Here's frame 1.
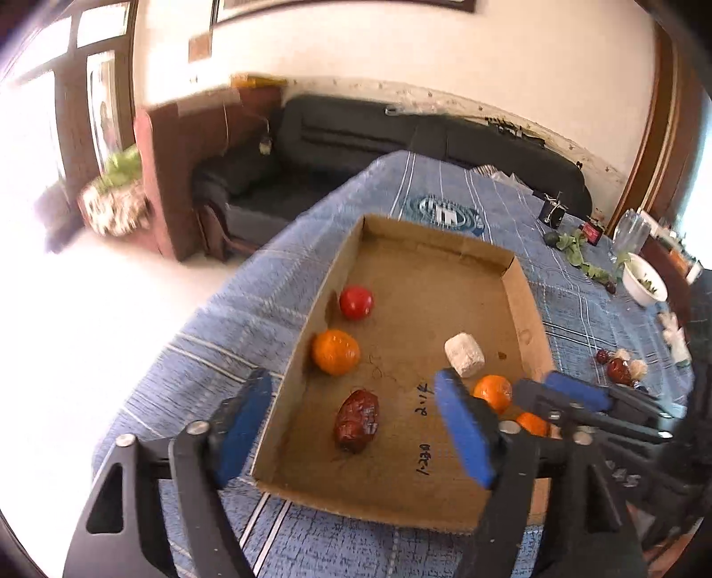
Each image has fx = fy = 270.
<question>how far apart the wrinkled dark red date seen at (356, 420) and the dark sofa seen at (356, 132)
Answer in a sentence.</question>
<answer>I get 144.9 centimeters.</answer>
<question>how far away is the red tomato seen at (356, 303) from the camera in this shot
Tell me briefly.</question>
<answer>22.9 centimeters or so.</answer>
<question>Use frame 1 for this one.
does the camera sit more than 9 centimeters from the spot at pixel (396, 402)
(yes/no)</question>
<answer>yes</answer>
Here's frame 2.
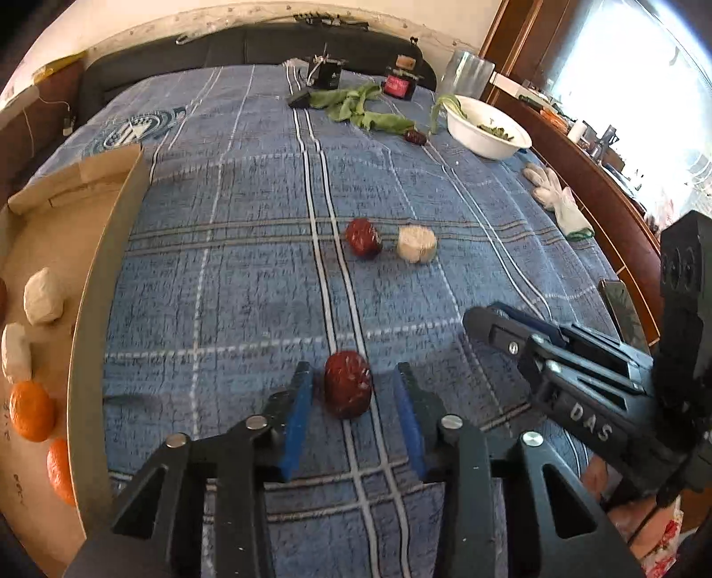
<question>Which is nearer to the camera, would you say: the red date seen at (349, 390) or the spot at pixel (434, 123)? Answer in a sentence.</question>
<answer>Pretty sure it's the red date seen at (349, 390).</answer>
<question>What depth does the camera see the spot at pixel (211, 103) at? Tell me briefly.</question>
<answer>Estimated at 27.1 centimeters.</answer>
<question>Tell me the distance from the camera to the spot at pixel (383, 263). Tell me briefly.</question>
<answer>Roughly 17.5 centimeters from the viewpoint.</answer>
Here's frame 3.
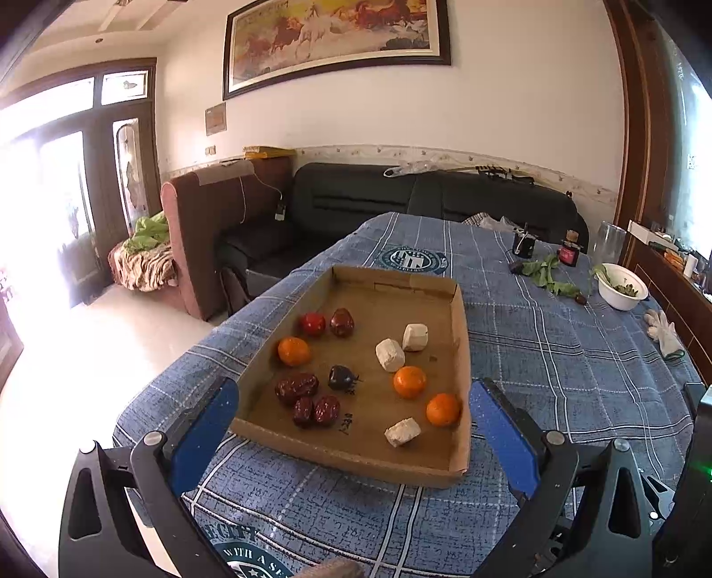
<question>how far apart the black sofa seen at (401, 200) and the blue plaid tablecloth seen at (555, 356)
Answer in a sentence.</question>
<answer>I get 130.1 centimeters.</answer>
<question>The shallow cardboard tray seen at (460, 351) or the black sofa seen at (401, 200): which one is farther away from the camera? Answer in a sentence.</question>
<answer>It would be the black sofa.</answer>
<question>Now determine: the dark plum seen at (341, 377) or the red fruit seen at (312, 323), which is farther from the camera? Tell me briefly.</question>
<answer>Probably the red fruit.</answer>
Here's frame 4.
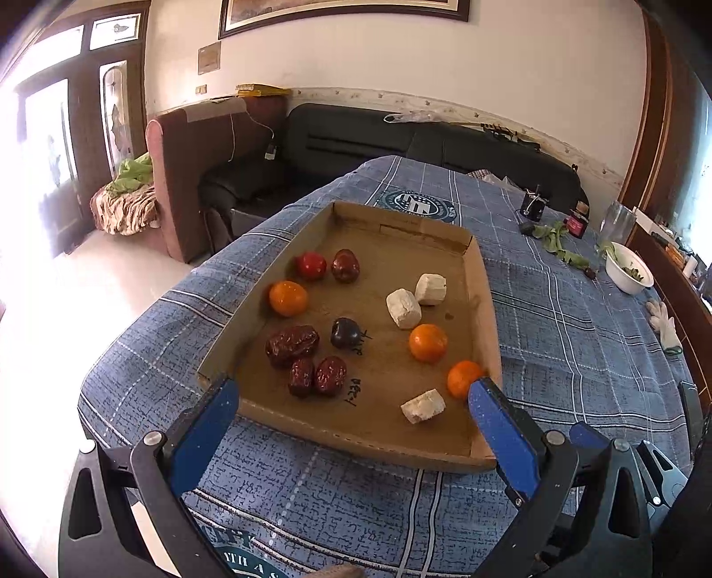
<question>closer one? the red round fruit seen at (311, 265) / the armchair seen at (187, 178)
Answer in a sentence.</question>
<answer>That's the red round fruit.</answer>
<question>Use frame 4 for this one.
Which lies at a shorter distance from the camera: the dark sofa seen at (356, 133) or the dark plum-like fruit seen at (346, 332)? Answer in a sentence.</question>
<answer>It's the dark plum-like fruit.</answer>
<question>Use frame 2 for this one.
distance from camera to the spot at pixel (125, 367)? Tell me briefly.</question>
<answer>10.1 centimeters.</answer>
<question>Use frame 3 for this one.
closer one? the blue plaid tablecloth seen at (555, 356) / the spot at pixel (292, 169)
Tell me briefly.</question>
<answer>Looks like the blue plaid tablecloth seen at (555, 356).</answer>
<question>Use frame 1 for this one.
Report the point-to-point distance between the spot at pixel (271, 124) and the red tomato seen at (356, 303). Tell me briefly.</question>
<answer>Around 161.0 centimeters, point to point.</answer>
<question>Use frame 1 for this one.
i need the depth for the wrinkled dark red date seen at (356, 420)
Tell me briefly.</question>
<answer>Depth: 15.9 centimeters.</answer>
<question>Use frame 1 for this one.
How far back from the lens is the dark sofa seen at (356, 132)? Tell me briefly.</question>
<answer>125.5 centimeters from the camera.</answer>
